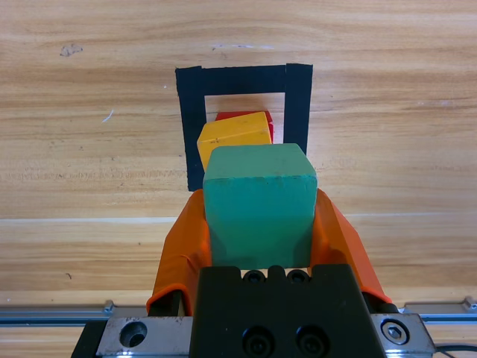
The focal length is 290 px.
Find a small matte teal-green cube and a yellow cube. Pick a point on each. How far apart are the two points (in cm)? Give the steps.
Small matte teal-green cube: at (261, 188), depth ≈ 10.7 cm
Yellow cube: at (246, 130), depth ≈ 16.5 cm
Difference in the image plane ≈ 3.2 cm
Depth difference = 16.5 - 10.7 = 5.8 cm
Total distance = √(difference in the image plane² + depth difference²) = √(3.2² + 5.8²) = 6.6 cm
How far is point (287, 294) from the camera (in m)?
0.073
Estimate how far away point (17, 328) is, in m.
0.342
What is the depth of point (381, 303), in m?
0.083
